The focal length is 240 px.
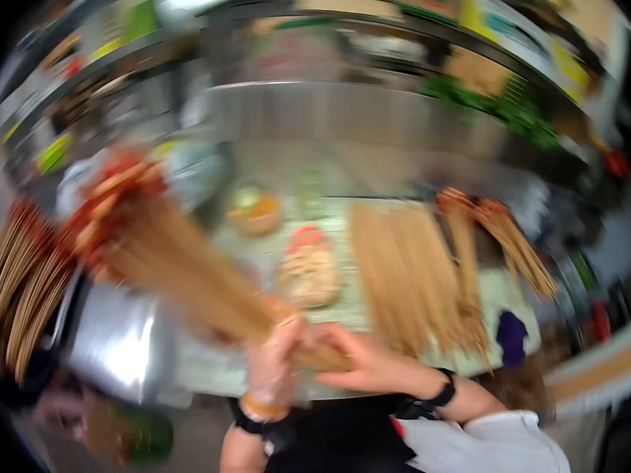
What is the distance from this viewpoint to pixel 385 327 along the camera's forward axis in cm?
46.3

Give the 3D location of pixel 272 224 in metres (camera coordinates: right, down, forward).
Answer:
(-0.112, -0.030, 0.623)

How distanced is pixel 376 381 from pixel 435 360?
271mm

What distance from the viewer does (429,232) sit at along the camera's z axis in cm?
61.3

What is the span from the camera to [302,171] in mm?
631

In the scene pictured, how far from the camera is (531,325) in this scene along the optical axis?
1.382ft

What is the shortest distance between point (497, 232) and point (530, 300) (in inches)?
9.46

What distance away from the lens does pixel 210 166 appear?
1.671 ft

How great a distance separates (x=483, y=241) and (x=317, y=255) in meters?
0.52

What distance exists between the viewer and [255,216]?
0.60m

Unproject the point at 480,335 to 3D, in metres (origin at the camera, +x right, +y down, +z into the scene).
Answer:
(0.388, 0.236, 0.438)

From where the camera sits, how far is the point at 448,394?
0.24 m

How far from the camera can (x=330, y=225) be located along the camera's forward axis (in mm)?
652

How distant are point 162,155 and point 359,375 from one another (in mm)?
587

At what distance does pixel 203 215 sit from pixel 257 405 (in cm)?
43.0

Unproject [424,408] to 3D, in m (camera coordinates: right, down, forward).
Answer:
(0.154, 0.250, 0.258)

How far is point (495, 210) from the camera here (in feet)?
2.09
